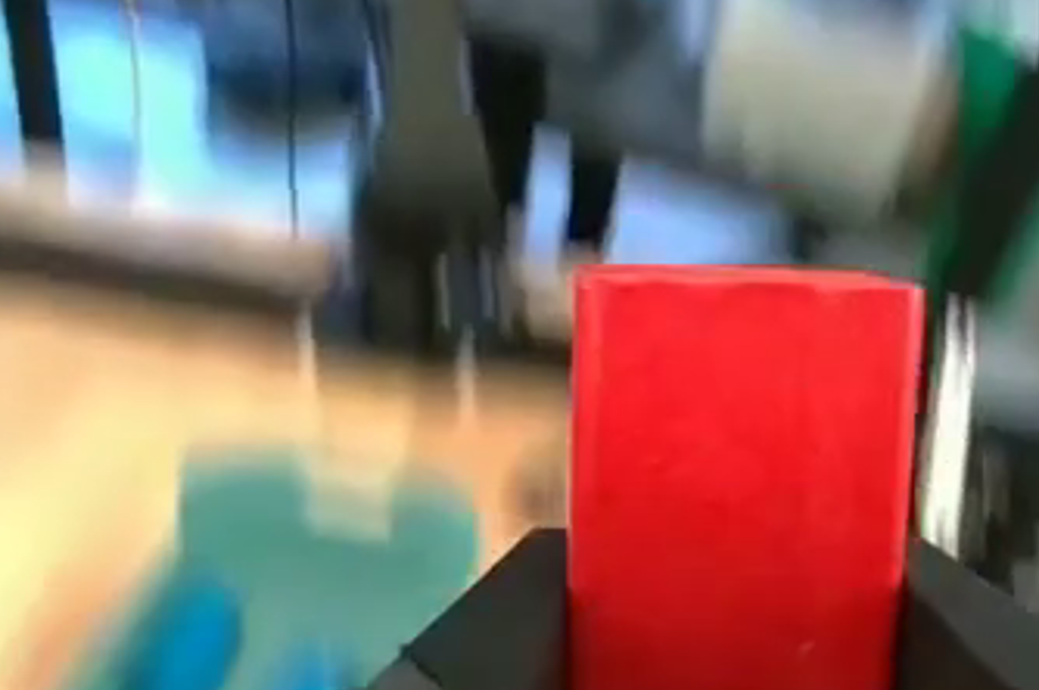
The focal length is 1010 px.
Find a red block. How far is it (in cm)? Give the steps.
Pixel: (745, 365)
Opposite edges: (569, 589), (896, 601)
Span in pixels = √((896 - 569)² + (601 - 589)²) = 327 px
Actual span ≈ 2.9 cm
Depth = focal length × actual span / span in pixels = 1010 × 2.9 / 327 = 9.0 cm
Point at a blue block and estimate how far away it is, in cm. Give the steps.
Pixel: (185, 648)
Opposite edges: (136, 637), (229, 674)
Span in pixels = √((229 - 136)² + (674 - 637)²) = 100 px
Actual span ≈ 4.3 cm
Depth = focal length × actual span / span in pixels = 1010 × 4.3 / 100 = 43.4 cm
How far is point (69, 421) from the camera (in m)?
0.587
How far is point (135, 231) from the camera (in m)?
0.731
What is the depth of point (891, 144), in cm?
91.7
